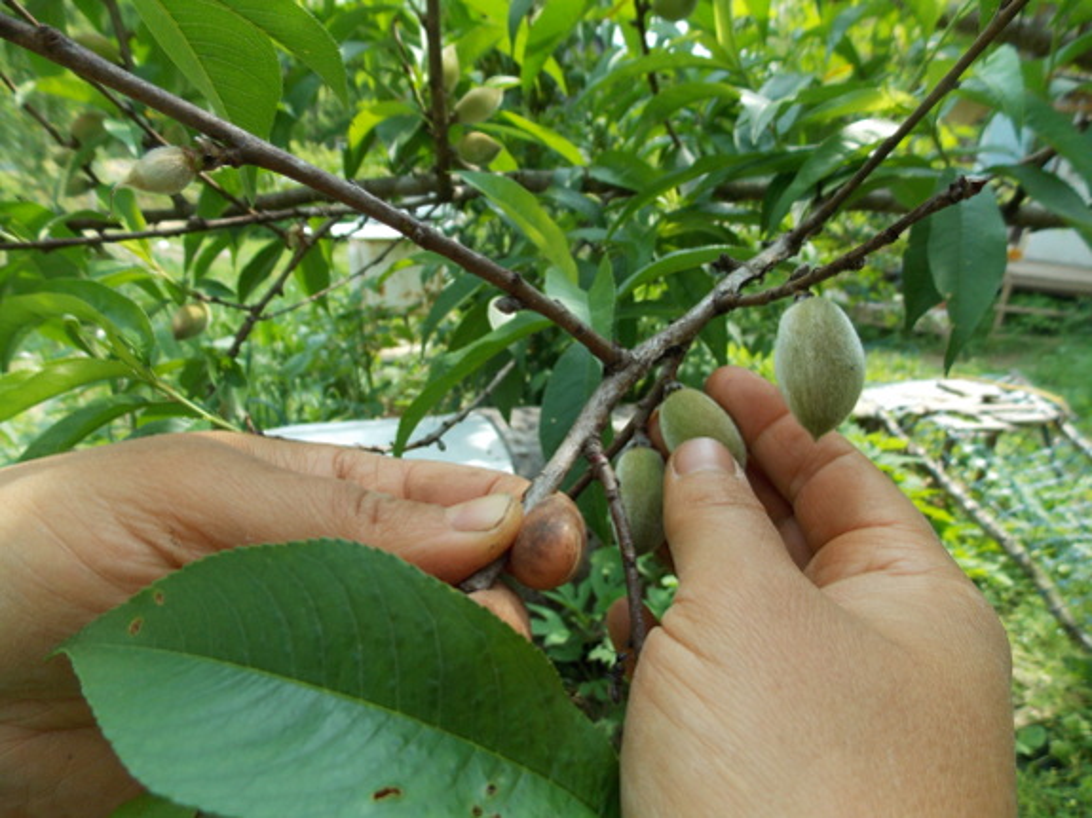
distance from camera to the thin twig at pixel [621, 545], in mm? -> 186 millimetres
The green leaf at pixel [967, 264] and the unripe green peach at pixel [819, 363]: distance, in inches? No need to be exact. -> 2 inches
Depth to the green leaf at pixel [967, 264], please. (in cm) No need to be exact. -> 25 centimetres
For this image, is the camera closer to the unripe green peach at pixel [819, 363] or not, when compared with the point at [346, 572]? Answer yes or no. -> no
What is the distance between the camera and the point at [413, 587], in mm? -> 151 millimetres
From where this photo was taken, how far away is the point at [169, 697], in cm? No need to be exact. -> 14 centimetres
